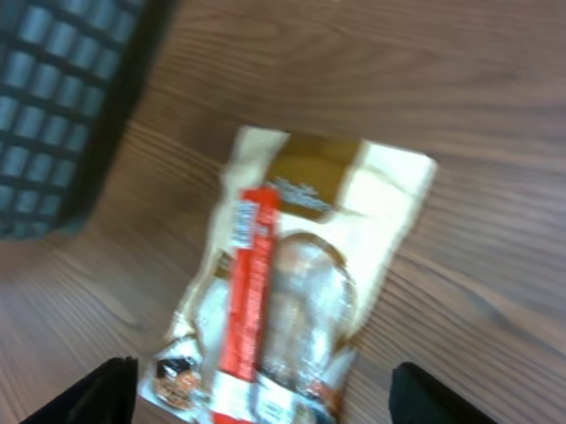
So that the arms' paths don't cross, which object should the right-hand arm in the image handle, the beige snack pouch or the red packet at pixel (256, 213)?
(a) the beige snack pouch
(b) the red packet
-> a
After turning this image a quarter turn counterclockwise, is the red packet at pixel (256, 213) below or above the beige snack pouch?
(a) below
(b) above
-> a
